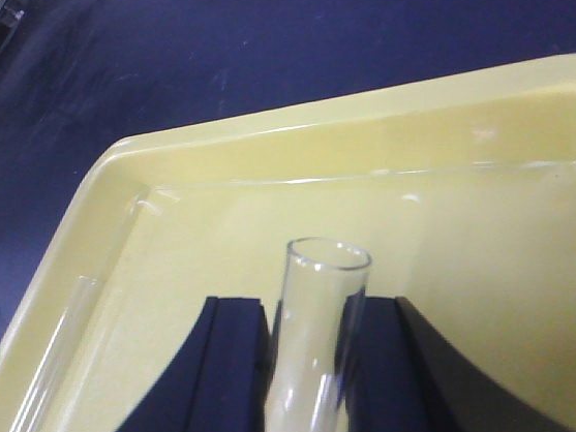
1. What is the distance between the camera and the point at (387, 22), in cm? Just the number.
25.4
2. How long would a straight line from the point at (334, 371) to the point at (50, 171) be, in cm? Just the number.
44.4
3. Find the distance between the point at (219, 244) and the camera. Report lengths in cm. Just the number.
26.1
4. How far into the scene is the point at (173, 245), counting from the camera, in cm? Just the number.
29.0
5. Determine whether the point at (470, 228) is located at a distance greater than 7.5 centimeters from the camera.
Yes
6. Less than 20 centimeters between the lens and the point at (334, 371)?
Yes
